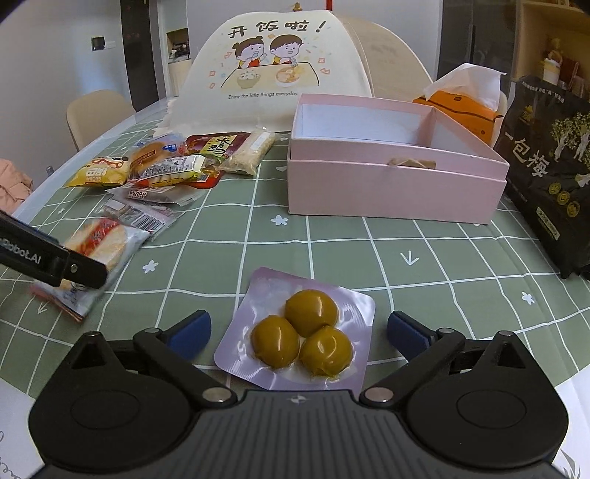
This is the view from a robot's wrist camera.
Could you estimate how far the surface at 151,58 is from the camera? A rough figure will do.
275 cm

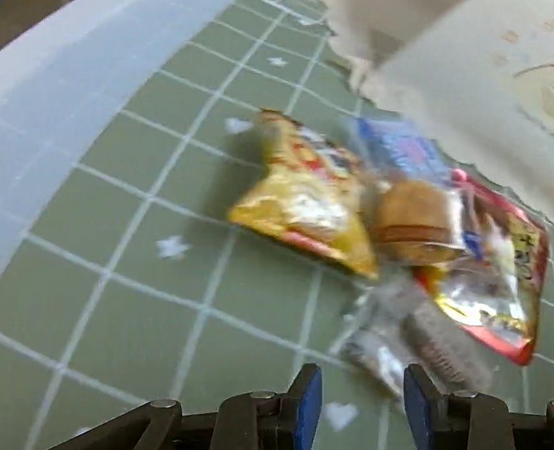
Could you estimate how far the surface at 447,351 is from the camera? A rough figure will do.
21 cm

